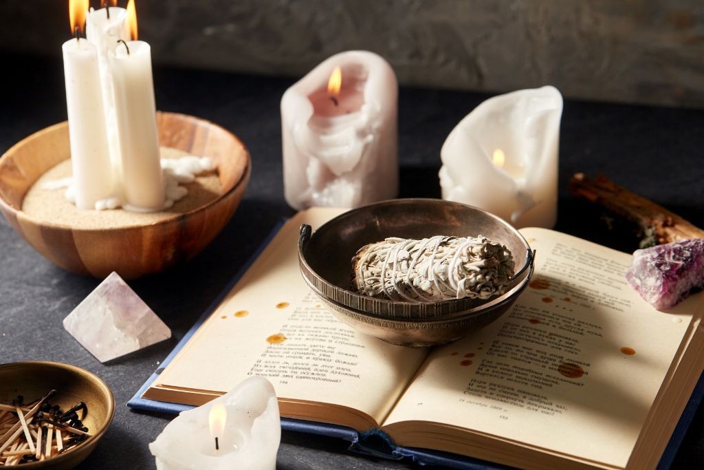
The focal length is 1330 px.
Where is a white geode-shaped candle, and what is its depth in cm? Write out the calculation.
Location: (342, 134)
Opposite edges: (328, 206), (357, 51)
Apparent size = sqrt((357 - 328)^2 + (206 - 51)^2) = 158 px
Actual size: about 11.1 cm
Distance = focal length * actual size / apparent size = 1330 * 11.1 / 158 = 93.4 cm
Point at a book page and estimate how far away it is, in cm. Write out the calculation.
Location: (290, 341)
Opposite edges: (205, 322), (416, 369)
Apparent size = sqrt((416 - 205)^2 + (369 - 322)^2) = 216 px
Actual size: about 12.6 cm
Distance = focal length * actual size / apparent size = 1330 * 12.6 / 216 = 77.6 cm
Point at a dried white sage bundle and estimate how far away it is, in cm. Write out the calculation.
Location: (432, 269)
Opposite edges: (353, 269), (512, 266)
Apparent size = sqrt((512 - 353)^2 + (269 - 266)^2) = 159 px
Actual size: about 8.7 cm
Distance = focal length * actual size / apparent size = 1330 * 8.7 / 159 = 72.8 cm
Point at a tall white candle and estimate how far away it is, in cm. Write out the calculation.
Location: (106, 46)
Opposite edges: (104, 7), (117, 179)
Apparent size = sqrt((117 - 104)^2 + (179 - 7)^2) = 172 px
Actual size: about 10.9 cm
Distance = focal length * actual size / apparent size = 1330 * 10.9 / 172 = 84.3 cm
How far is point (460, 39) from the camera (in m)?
1.152
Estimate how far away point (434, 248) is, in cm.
73.1
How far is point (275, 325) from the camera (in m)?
0.801
